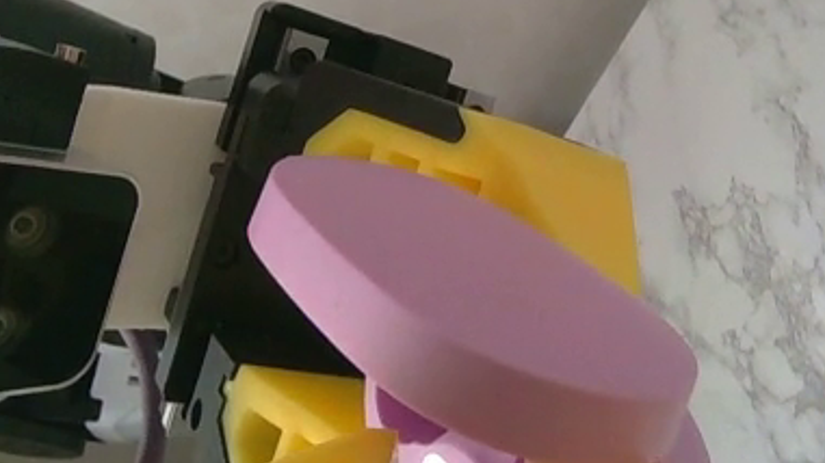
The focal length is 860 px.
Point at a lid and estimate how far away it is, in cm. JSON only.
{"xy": [470, 308], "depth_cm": 8.1}
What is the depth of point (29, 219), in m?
0.14
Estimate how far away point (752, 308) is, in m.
0.51
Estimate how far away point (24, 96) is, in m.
0.14
